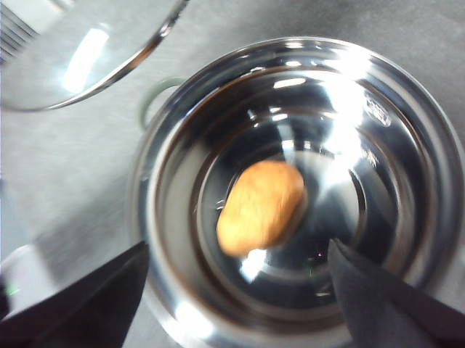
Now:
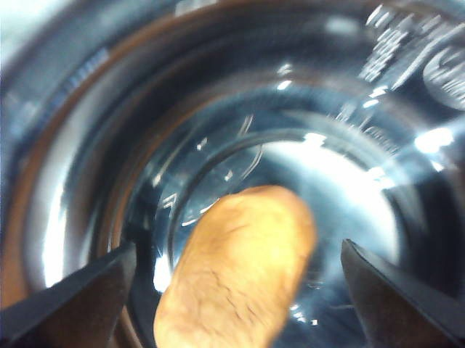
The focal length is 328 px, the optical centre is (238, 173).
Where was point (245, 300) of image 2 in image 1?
[261, 205]
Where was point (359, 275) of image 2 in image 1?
on the gripper
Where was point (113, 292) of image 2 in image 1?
on the gripper
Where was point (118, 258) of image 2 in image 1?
on the gripper
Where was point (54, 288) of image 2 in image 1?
on the gripper
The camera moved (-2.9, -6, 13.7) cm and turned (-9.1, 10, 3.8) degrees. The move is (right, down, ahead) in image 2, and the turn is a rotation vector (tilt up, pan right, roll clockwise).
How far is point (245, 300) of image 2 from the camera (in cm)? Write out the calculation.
Same point in image 1: (261, 205)
Lens distortion: small
With the camera's turn undone = (261, 205) rotated by (9.1, -10, -3.8) degrees = (204, 153)
Shift in y = 153 - 300 = -147 px
Pixels from centre = 153 - 173 = -20 px
Depth = (focal length * move down - pixels from centre * move ahead) / shift = (328 * (-6) - (-20) * 13.7) / (-147) = (-1968 - (-274)) / (-147) = -1694 / (-147) = 11.5 cm
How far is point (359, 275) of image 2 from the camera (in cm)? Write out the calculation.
Same point in image 1: it moves with the camera, so can't triangulate
Depth by eye ≈ 11.0 cm
